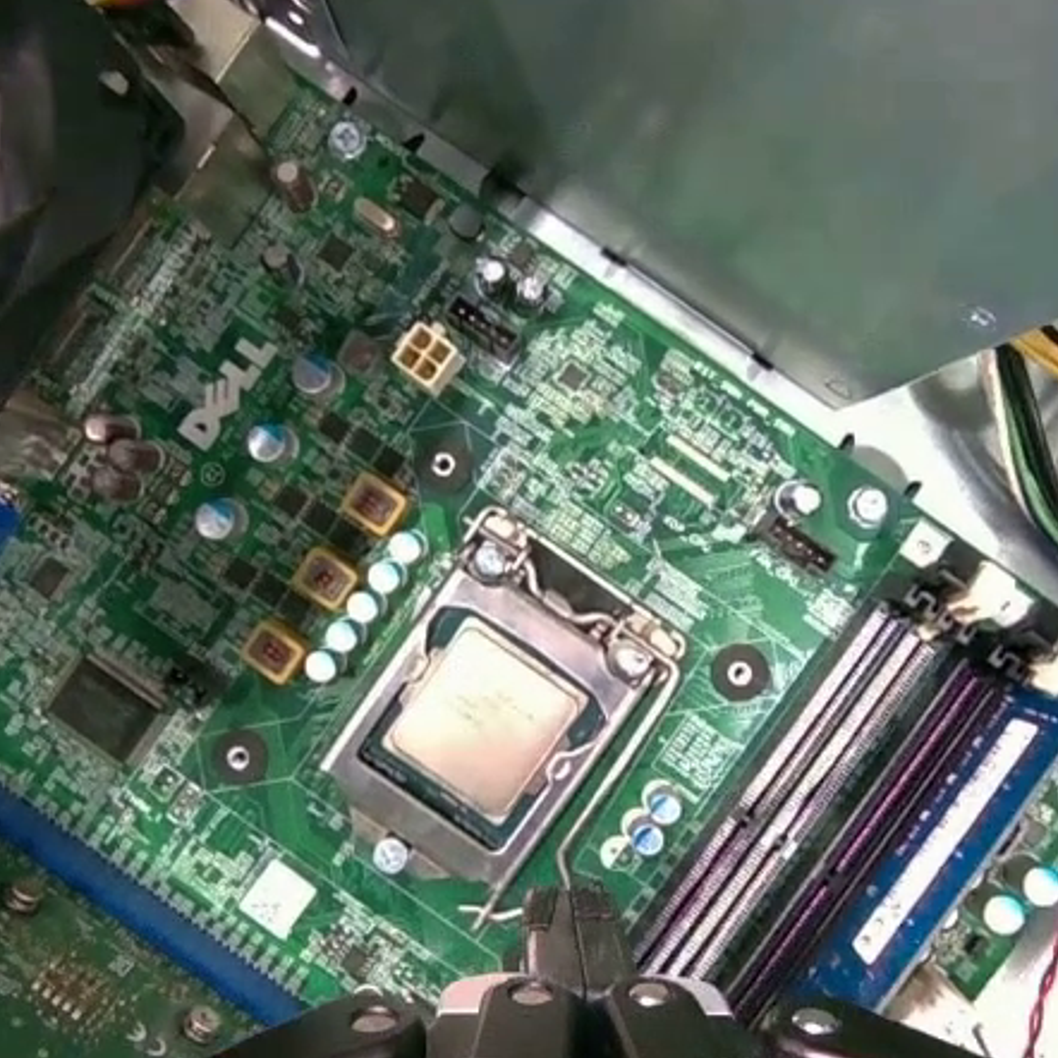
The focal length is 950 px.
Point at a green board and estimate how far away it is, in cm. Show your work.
Position in the image: (609, 439)
Opposite edges: (38, 387), (694, 836)
Size in pixels = sqrt((694 - 38)**2 + (836 - 387)**2) = 795 px
Real size ~ 16.9 cm
Depth = focal length * real size / size in pixels = 950 * 16.9 / 795 = 20.2 cm
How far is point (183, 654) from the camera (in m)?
0.20
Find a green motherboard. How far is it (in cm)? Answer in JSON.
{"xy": [360, 386], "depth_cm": 20.0}
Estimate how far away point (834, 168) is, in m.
0.12
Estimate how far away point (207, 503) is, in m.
0.19
